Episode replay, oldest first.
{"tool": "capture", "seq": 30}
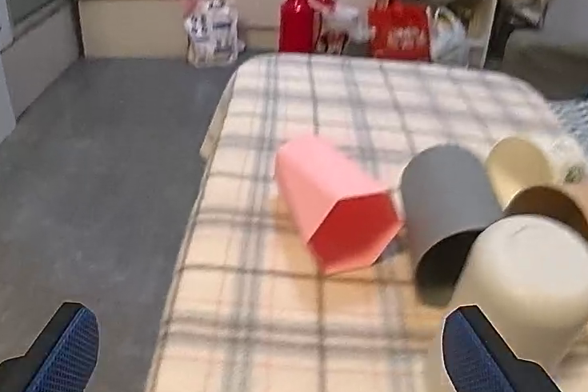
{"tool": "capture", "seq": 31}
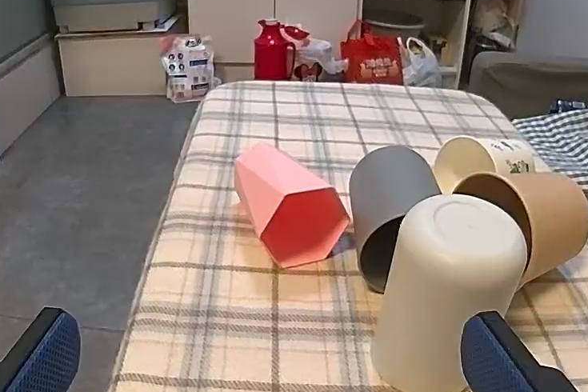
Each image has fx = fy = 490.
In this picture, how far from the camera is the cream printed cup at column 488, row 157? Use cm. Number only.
37.0
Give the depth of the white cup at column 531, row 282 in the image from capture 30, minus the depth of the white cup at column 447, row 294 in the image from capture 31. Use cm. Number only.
-3.1
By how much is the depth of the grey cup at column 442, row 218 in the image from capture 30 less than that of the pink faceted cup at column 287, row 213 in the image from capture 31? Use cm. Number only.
4.9
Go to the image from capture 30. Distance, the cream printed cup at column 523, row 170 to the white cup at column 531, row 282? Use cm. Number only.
19.6
